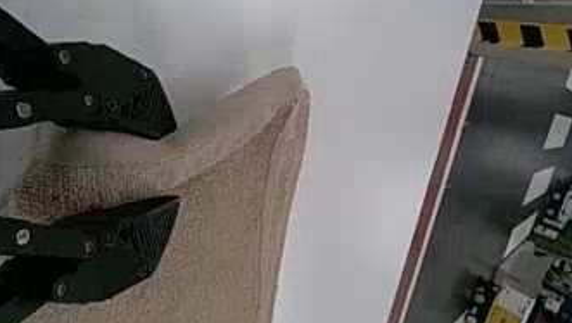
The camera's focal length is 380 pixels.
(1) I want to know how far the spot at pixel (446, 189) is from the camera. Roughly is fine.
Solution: 3.1 m
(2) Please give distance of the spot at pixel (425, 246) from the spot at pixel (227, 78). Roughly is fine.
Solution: 3.2 m
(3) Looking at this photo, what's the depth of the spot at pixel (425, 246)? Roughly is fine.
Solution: 3.1 m
